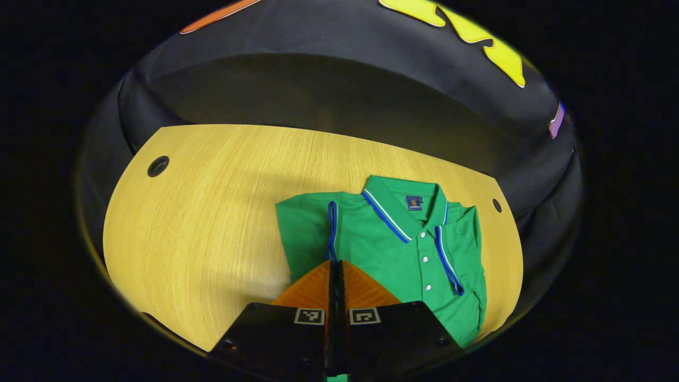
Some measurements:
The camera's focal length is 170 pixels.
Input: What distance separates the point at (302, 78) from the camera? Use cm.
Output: It's 20.0 centimetres away.
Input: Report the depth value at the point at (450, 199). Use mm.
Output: Roughly 276 millimetres from the viewpoint.
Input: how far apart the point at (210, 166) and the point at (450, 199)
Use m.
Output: Estimated: 0.427 metres.
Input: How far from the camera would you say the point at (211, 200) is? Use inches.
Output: Maybe 7.2 inches.
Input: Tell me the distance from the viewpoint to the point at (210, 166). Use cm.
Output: I'd say 20.8 centimetres.
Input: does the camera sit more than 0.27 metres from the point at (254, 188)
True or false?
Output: false
